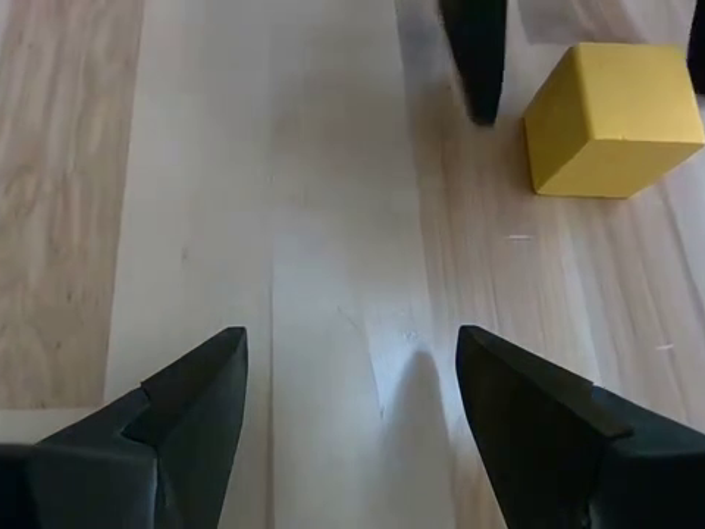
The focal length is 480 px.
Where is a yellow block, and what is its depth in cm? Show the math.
Location: (613, 122)
Opposite edges: (612, 196), (618, 44)
Span in pixels = sqrt((618 - 612)**2 + (196 - 44)**2) = 152 px
True span ~ 4.1 cm
Distance from the camera = focal length * true span / span in pixels = 480 * 4.1 / 152 = 12.9 cm
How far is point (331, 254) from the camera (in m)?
0.135
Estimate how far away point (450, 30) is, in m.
0.123
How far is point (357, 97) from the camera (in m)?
0.153
